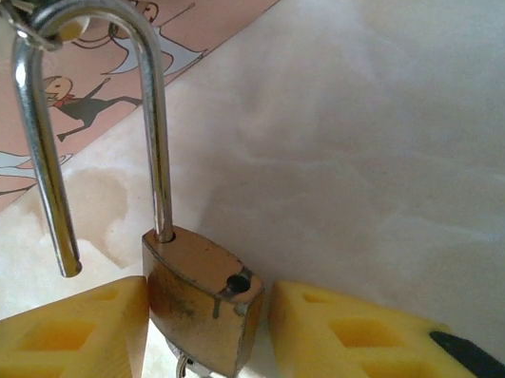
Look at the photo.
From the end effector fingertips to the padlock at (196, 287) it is 0.021 m.
